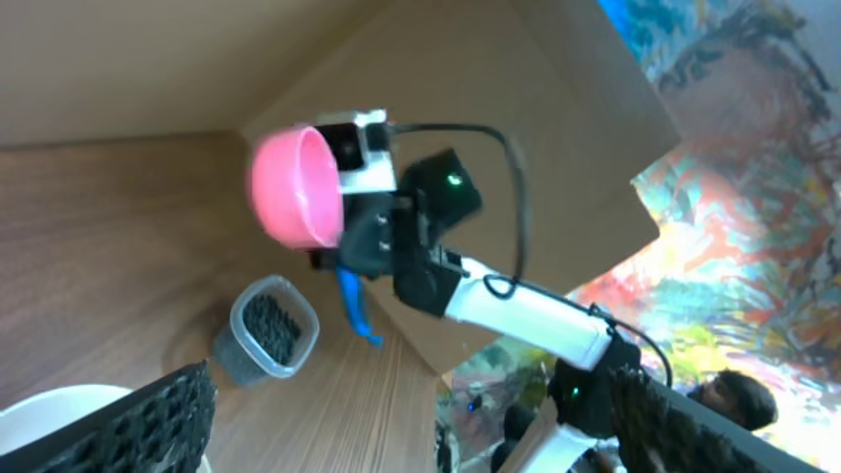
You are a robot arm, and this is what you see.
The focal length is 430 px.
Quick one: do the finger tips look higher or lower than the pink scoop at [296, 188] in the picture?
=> lower
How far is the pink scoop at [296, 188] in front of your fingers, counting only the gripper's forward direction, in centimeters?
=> 15.6cm
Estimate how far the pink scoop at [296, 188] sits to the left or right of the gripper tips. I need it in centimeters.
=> 7.0cm to the left
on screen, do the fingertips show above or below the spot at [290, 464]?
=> above
